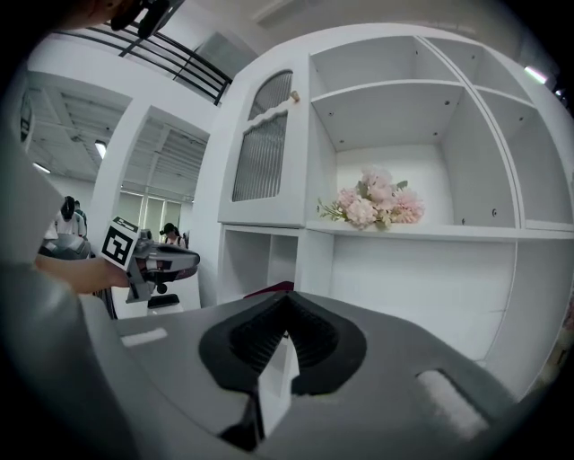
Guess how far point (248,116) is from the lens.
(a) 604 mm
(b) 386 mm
b
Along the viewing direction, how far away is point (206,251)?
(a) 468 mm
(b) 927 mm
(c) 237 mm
b
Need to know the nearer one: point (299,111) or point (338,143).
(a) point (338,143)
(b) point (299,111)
b
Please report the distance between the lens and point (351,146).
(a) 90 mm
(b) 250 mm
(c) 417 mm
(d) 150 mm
c
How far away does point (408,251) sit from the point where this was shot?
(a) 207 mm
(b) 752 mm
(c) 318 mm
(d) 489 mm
c
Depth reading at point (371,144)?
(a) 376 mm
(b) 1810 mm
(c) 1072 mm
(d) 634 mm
a
